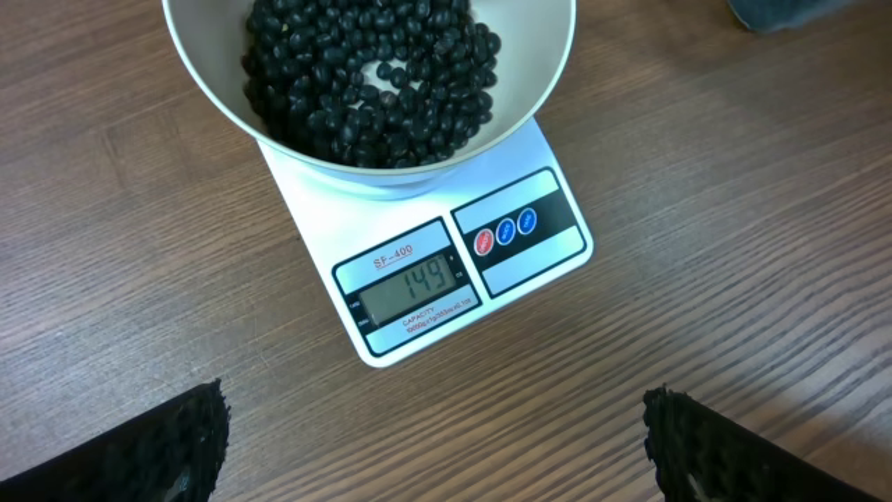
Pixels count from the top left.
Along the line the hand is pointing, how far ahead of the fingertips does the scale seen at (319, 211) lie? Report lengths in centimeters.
around 16.2 centimetres

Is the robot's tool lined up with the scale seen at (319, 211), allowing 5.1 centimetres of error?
no

